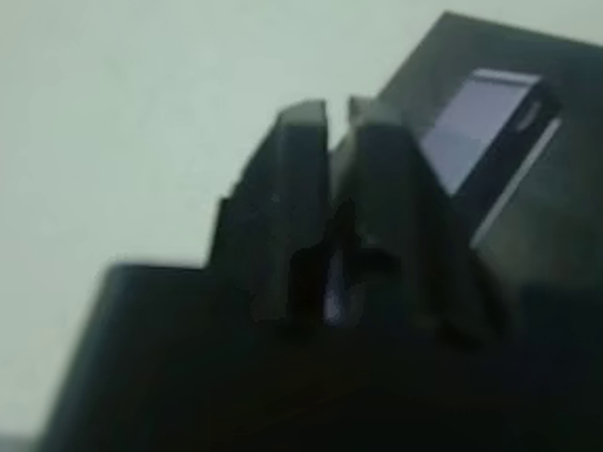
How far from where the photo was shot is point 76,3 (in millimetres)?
304

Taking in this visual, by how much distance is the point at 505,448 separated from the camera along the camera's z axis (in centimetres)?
4.6

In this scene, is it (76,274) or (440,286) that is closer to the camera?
(440,286)

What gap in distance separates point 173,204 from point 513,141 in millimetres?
115

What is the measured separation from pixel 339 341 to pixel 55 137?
22.8 cm

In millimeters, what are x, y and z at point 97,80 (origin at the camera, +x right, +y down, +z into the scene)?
(-86, -61, 261)

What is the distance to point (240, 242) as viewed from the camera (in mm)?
72

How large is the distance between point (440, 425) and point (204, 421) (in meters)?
0.017

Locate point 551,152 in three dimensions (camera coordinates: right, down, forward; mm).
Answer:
(54, -16, 131)

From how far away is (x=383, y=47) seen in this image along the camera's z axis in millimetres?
206

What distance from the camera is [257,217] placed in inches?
2.96

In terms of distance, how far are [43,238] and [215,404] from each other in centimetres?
19.5

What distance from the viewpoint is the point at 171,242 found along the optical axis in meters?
0.200

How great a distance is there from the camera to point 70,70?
27.3 cm

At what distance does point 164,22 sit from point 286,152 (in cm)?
20.6

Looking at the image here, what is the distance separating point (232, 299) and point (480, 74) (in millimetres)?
114

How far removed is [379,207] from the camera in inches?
2.90

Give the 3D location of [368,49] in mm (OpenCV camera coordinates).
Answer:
(23, -61, 208)

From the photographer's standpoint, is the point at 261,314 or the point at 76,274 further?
the point at 76,274

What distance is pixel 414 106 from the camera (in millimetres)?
155
